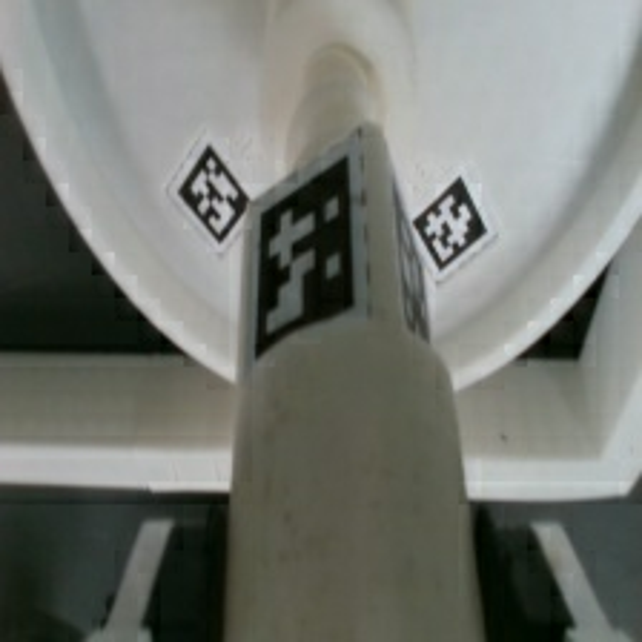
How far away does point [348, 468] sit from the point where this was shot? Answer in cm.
6.8cm
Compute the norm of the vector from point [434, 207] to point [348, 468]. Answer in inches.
4.5in
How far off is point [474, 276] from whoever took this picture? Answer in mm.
185mm
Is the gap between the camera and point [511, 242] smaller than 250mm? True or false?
true
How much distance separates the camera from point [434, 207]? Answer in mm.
171mm
